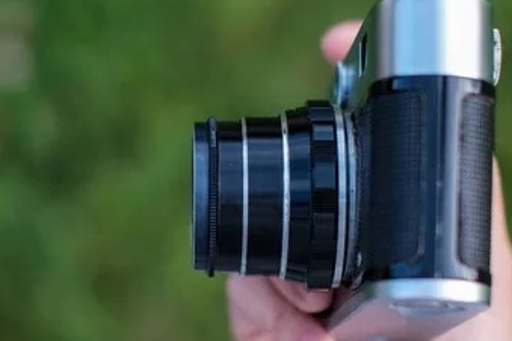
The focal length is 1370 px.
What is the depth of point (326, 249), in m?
0.383
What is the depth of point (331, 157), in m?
0.379
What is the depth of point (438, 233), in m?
0.350
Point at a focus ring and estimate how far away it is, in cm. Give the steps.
Location: (323, 196)
Endpoints: (322, 287), (323, 101)
Size in pixels = √((323 - 322)² + (287 - 101)²) = 186 px
Real size ≈ 5.2 cm
Distance from the camera = focal length · real size / size in pixels = 1370 · 5.2 / 186 = 38.3 cm
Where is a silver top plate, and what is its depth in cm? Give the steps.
Location: (422, 36)
Endpoints: (339, 67), (491, 12)
Size in pixels = √((491 - 339)² + (67 - 12)²) = 162 px
Real size ≈ 4.2 cm
Distance from the camera = focal length · real size / size in pixels = 1370 · 4.2 / 162 = 35.5 cm
